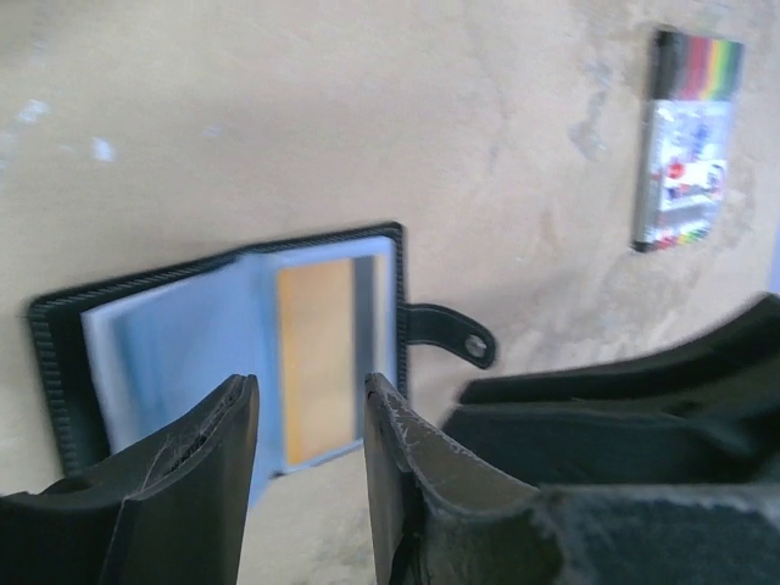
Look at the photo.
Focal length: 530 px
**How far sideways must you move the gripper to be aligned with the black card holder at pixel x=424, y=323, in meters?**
Close to 0.051 meters to the right.

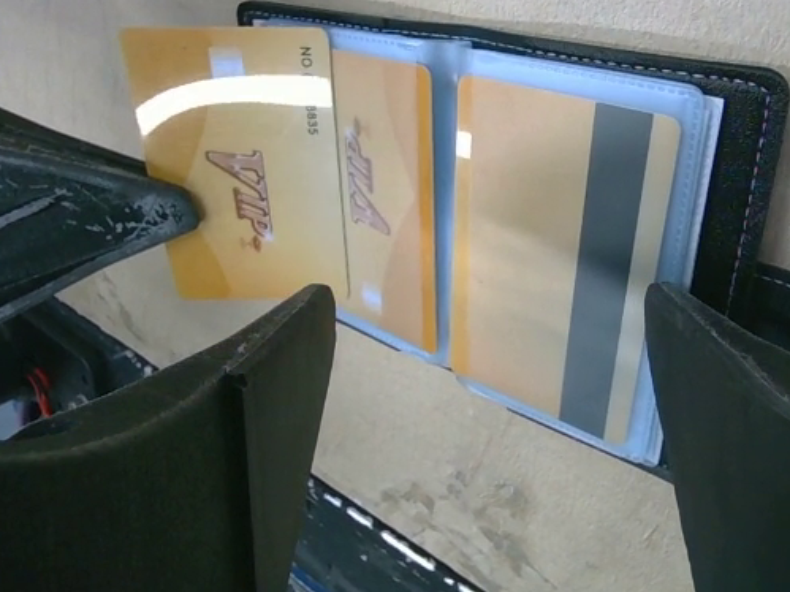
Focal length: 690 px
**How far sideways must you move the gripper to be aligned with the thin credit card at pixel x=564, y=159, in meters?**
Close to 0.017 meters to the right.

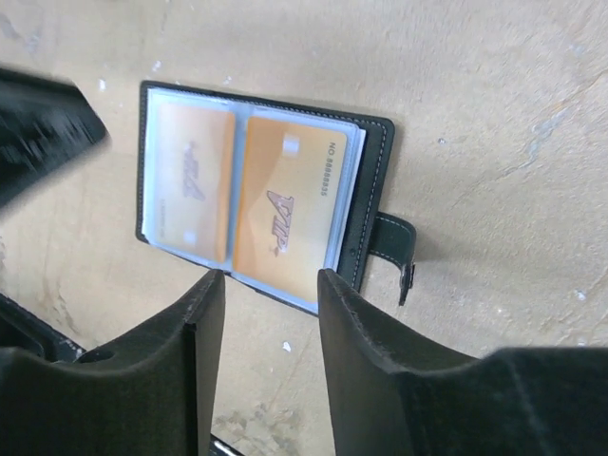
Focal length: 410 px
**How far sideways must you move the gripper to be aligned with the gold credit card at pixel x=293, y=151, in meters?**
Close to 0.011 meters to the right.

